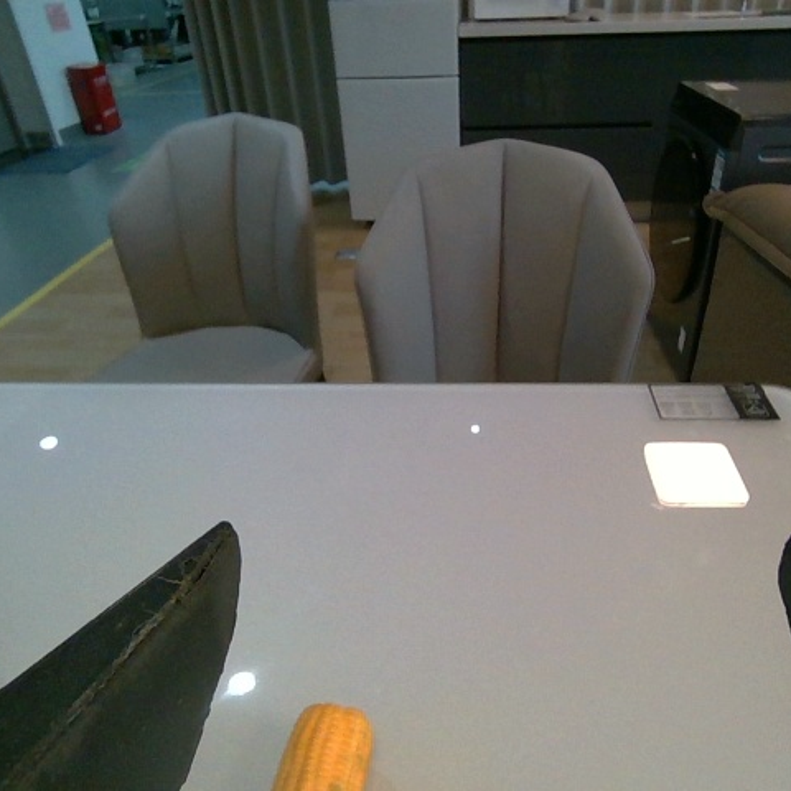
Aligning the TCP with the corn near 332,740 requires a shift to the left.
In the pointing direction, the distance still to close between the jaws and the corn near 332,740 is 149 millimetres.
